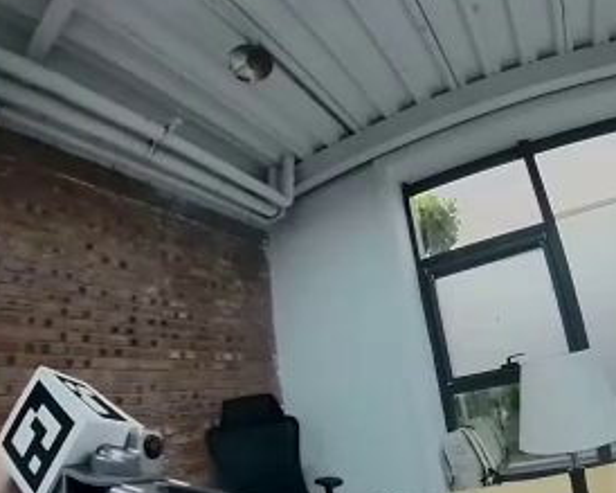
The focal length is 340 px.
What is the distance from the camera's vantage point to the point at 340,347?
217.7cm

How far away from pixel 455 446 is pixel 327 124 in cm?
224.7

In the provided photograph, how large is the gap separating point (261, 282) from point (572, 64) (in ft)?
8.425

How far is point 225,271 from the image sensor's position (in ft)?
8.166

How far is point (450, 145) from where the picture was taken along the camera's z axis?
212.6 centimetres

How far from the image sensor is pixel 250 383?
7.365ft

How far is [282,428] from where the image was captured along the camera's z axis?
1716mm

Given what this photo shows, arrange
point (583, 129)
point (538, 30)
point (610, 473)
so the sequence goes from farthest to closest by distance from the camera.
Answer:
point (583, 129)
point (538, 30)
point (610, 473)

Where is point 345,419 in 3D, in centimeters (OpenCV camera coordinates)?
(18.1, 108.9, 200.5)

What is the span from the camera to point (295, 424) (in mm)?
1766

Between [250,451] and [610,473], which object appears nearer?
[610,473]

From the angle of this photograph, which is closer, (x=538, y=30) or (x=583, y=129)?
(x=538, y=30)

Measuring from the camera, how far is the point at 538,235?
1.755m

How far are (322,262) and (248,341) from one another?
2.445ft

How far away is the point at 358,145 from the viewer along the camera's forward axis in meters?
2.412

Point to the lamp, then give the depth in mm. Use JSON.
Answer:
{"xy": [572, 408], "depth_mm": 381}

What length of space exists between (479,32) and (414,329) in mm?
1774

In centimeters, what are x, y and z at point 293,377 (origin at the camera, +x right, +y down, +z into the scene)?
(-14.0, 90.8, 238.3)
